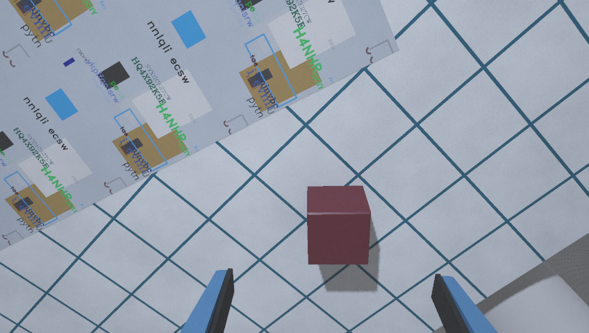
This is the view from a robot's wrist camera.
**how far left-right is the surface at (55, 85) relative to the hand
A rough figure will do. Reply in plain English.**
Lining my fingers up with the surface at (55, 85) takes a sideways move of 15 cm to the left.

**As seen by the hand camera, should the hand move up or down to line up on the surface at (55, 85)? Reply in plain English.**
Aiming the end effector at the surface at (55, 85) requires, in the camera image, a move up.

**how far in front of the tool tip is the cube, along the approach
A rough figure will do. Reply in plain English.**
The forward offset of the cube from the gripper's fingertips along the gripper's axis is 7 cm.

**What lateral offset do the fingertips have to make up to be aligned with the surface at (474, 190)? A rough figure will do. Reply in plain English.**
Seen from the wrist camera, the surface at (474, 190) is offset from the fingertips by 9 cm to the right.

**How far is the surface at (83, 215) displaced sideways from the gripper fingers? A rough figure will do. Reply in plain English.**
The lateral move that lines the hand up with the surface at (83, 215) is 16 cm to the left.

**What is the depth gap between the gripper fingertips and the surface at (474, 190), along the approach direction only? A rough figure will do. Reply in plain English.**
In the gripper's forward direction, the gap from the tips to the surface at (474, 190) measures 10 cm.

